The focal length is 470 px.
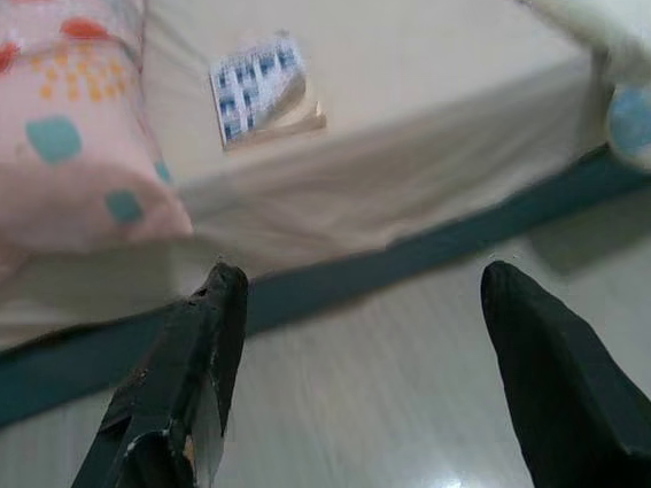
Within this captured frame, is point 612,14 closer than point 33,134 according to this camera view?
No

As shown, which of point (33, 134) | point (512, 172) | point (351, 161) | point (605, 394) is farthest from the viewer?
point (512, 172)

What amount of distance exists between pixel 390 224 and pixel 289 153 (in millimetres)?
221

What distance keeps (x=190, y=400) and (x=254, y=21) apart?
883 mm

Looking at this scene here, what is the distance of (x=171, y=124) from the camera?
67.2 cm

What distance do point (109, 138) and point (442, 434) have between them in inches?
26.26

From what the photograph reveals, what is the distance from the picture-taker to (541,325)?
82mm

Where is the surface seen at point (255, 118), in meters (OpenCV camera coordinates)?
(-0.098, -0.177, 0.648)

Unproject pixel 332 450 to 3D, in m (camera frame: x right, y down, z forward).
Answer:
(0.013, 0.348, 0.781)

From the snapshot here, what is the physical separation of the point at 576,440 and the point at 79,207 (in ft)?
1.777

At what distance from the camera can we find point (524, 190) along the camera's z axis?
2.739ft

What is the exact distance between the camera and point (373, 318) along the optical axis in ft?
3.077

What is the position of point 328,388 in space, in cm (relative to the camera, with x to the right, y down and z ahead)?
(0.8, 26.6, 85.3)

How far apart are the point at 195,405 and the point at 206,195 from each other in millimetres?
562

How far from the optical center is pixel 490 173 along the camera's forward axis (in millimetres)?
760

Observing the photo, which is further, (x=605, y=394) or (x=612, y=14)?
(x=612, y=14)

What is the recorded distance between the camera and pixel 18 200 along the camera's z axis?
0.494 meters

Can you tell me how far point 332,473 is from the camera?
2.482 feet

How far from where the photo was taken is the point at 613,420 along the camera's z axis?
64 mm

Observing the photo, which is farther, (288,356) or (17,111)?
(288,356)

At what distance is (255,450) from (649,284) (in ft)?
2.620

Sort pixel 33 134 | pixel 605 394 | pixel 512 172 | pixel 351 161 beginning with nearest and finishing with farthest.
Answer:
pixel 605 394, pixel 33 134, pixel 351 161, pixel 512 172

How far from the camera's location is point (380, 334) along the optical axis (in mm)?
912
